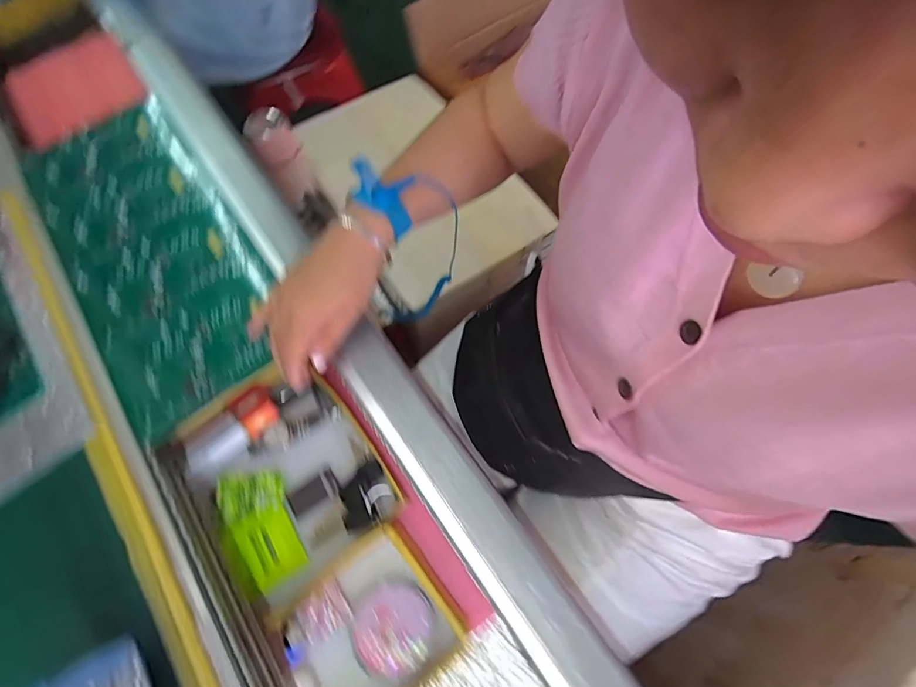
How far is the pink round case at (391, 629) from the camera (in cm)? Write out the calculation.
Endpoints: (391, 579), (392, 681)
True span: about 8.8 cm
Span in the image = sqrt((392 - 391)^2 + (681 - 579)^2) = 102 px
Focal length: about 430 px
Distance from the camera = focal length * true span / span in the image = 430 * 8.8 / 102 = 37.1 cm
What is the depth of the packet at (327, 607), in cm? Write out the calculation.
Endpoints: (296, 640), (347, 600)
True span: about 5.8 cm
Span in the image = sqrt((347 - 296)^2 + (640 - 600)^2) = 65 px
Distance from the camera = focal length * true span / span in the image = 430 * 5.8 / 65 = 38.4 cm
